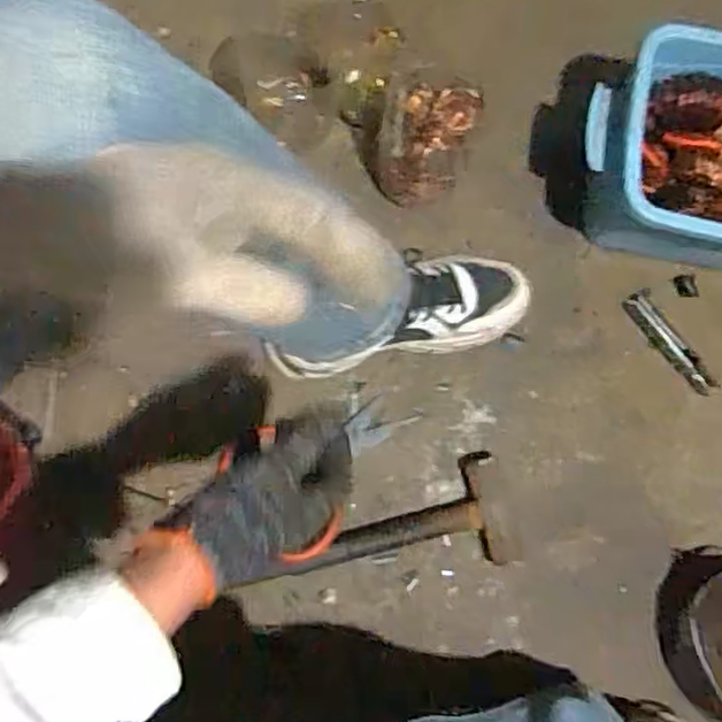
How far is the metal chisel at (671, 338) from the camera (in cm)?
77.3
